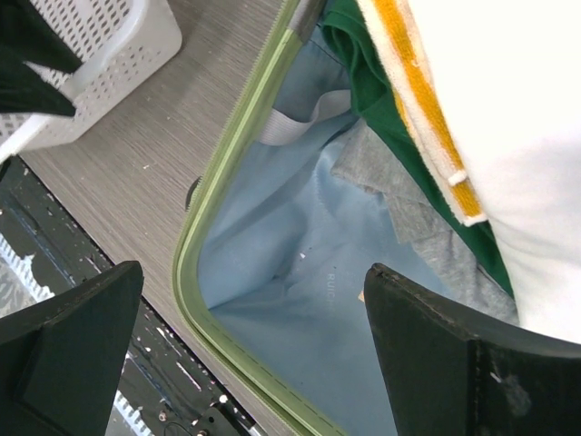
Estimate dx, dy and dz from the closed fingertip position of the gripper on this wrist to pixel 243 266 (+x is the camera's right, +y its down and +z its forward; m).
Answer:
(-0.020, 0.017, 0.150)

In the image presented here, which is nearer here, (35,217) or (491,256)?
(491,256)

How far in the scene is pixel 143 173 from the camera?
414 mm

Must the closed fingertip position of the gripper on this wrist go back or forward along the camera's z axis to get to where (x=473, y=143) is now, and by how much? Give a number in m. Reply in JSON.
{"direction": "forward", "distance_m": 0.038}

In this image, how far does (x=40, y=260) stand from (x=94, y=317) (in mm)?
458

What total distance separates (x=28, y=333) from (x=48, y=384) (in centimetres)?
1.3

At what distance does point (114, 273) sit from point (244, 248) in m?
0.174

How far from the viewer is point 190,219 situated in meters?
0.247

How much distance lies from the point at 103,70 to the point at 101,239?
19.9cm

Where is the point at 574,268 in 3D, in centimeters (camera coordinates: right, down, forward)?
(13.1, 2.3, 19.2)

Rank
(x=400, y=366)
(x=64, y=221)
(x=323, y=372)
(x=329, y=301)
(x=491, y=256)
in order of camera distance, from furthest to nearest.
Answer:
1. (x=64, y=221)
2. (x=329, y=301)
3. (x=323, y=372)
4. (x=491, y=256)
5. (x=400, y=366)

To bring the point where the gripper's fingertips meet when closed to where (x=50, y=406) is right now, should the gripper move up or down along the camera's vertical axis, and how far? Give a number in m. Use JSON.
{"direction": "down", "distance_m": 0.021}

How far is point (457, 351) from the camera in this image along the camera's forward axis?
8.3 centimetres

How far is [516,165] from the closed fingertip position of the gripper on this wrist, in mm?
128

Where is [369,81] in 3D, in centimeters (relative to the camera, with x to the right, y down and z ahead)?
(4.7, -8.1, 23.9)

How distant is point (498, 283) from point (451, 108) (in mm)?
123

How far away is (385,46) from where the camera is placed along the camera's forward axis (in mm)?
200

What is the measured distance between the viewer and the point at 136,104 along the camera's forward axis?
0.414 metres

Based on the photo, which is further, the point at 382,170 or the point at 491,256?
the point at 382,170

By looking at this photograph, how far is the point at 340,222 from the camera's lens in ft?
1.066

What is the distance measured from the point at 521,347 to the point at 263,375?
195mm

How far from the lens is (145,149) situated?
1.349 ft

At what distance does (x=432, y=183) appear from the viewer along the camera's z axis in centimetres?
24.8

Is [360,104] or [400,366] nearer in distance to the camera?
[400,366]

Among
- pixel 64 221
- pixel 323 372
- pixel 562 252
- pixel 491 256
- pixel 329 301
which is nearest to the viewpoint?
pixel 562 252

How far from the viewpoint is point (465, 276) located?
0.261 metres

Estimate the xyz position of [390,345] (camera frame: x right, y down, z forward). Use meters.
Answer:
(0.030, 0.039, 0.122)
